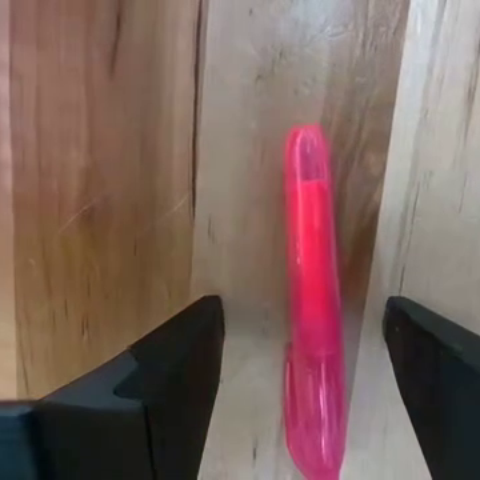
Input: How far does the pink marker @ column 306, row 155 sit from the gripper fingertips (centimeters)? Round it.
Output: 5
